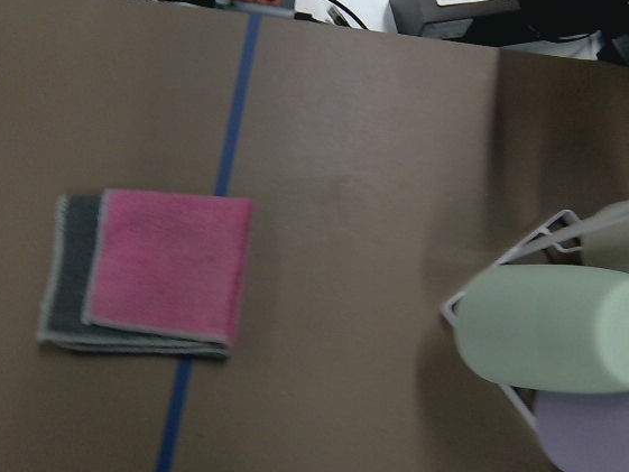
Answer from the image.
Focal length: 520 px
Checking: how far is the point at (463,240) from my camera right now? I'd say 16.2 inches.
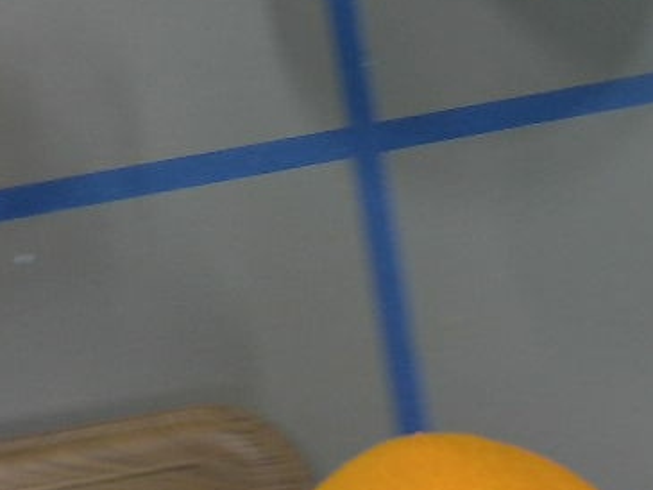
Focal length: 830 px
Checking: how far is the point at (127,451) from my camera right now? I'd say 9.7 inches.
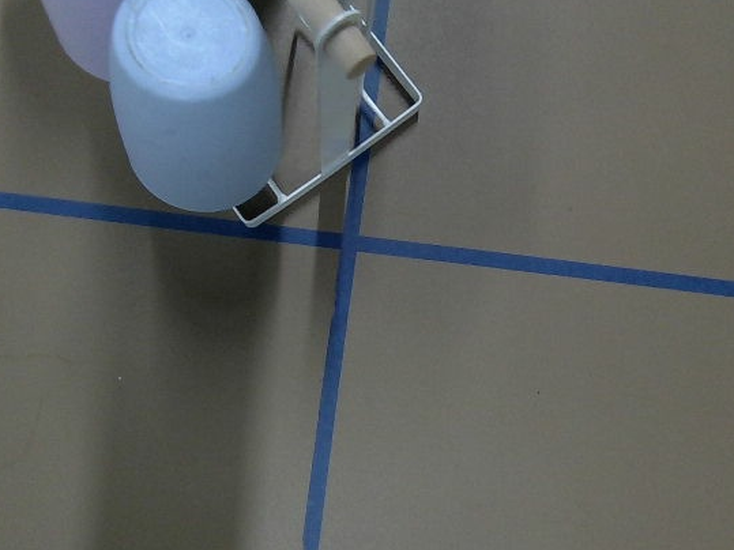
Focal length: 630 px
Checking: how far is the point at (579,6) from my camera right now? I'd say 16.0 inches.
